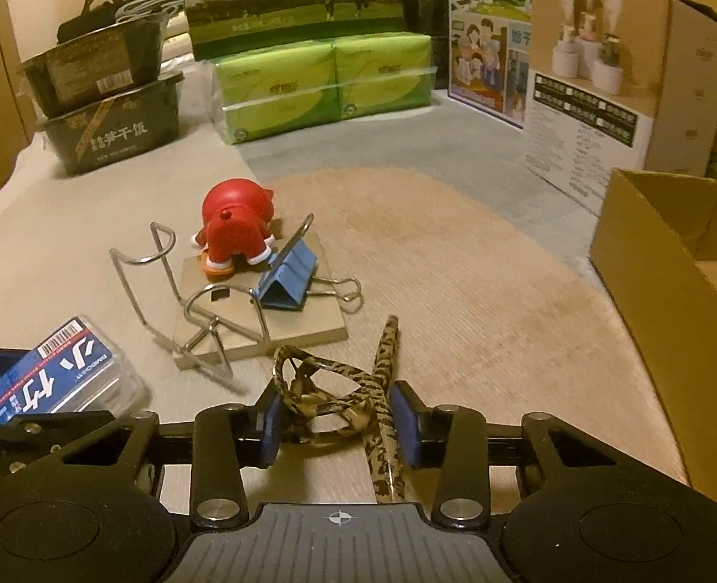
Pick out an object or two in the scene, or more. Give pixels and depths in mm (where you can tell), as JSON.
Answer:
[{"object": "bent silver wire stand", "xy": [168, 272]}, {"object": "blue metal binder clip", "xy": [290, 279], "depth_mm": 207}, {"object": "tan oval mat", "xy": [477, 285], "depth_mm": 229}, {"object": "open brown cardboard box", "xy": [685, 296], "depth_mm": 139}, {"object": "flat beige card", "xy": [250, 310], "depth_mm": 210}]

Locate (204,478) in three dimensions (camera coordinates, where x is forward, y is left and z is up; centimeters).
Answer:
(6.4, 2.7, -3.3)

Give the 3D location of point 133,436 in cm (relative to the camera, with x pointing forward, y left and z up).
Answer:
(7.4, 4.6, -3.1)

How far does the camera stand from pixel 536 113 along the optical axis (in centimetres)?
30.7

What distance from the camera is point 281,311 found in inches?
8.20

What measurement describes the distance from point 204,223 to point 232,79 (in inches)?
8.67

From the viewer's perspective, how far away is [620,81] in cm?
21.4

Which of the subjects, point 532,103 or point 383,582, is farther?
point 532,103

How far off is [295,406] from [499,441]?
0.065m

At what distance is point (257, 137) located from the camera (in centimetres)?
41.9

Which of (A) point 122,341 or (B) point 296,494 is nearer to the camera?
(B) point 296,494

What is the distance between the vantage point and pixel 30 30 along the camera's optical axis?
36.61 inches

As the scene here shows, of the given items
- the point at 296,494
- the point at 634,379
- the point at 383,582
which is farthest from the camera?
the point at 634,379

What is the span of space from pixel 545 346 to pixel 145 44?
50.3 centimetres

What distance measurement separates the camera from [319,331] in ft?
0.649

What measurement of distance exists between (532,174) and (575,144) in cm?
6.0

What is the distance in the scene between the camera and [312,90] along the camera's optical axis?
0.411 metres

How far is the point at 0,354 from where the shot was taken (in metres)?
0.148
